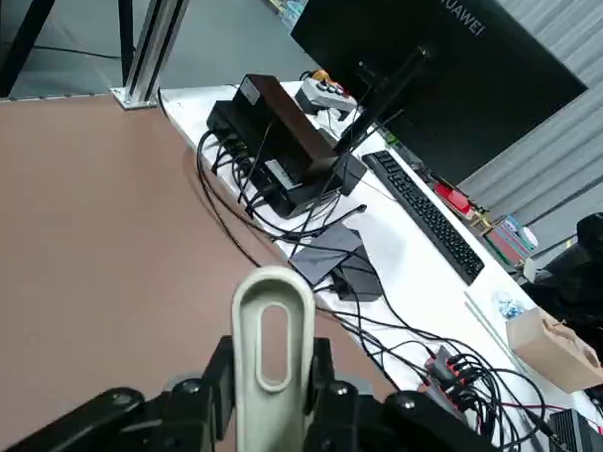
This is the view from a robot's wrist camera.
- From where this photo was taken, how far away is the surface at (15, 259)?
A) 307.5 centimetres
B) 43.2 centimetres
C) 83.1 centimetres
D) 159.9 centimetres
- B
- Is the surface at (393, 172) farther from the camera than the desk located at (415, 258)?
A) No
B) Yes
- B
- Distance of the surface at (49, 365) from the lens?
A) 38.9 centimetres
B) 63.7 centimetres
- A
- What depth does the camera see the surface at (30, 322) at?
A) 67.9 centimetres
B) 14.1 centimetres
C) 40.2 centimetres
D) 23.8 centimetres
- C
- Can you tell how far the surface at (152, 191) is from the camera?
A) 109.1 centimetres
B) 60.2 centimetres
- B
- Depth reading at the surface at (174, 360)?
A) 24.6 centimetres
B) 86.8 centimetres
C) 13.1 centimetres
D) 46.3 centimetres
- D
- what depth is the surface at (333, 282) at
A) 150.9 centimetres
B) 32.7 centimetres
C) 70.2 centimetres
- C
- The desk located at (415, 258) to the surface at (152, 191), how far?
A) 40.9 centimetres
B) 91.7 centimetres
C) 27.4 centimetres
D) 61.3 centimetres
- D
